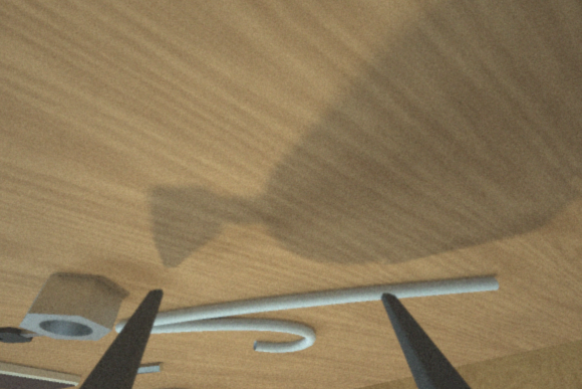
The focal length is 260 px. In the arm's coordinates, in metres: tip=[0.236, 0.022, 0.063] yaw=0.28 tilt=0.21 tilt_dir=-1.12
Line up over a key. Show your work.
Key: pixel (11, 335)
Spot straight below the gripper: (271, 266)
Error right in the image: about -0.154 m
Error up in the image: about -0.070 m
Image right, in the arm's axes = (cos(yaw), sin(yaw)) = (cos(0.28), sin(0.28)) = (0.961, 0.276)
Image up, in the arm's axes = (-sin(yaw), cos(yaw)) = (-0.276, 0.961)
Move = error right * image right + error up * image up = -0.154 * (0.961, 0.276) + (-0.070) * (-0.276, 0.961) = (-0.129, -0.110) m
Goal = tip + move = (0.236, 0.022) + (-0.129, -0.110) = (0.107, -0.088) m
Distance to move = sqrt((-0.129)^2 + (-0.110)^2) = 0.170 m
Lined up already (within 0.02 m)? 0.170 >= 0.02, so no
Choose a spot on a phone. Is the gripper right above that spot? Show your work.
Phone: pixel (1, 374)
Spot straight below the gripper: (271, 266)
Error right in the image: about -0.208 m
Error up in the image: about -0.145 m
Image right, in the arm's axes = (cos(yaw), sin(yaw)) = (cos(0.28), sin(0.28)) = (0.961, 0.276)
Image up, in the arm's axes = (-sin(yaw), cos(yaw)) = (-0.276, 0.961)
Move = error right * image right + error up * image up = -0.208 * (0.961, 0.276) + (-0.145) * (-0.276, 0.961) = (-0.160, -0.197) m
Goal = tip + move = (0.236, 0.022) + (-0.160, -0.197) = (0.076, -0.175) m
Distance to move = sqrt((-0.160)^2 + (-0.197)^2) = 0.254 m
Lined up (within 0.02 m)? 0.254 >= 0.02, so no
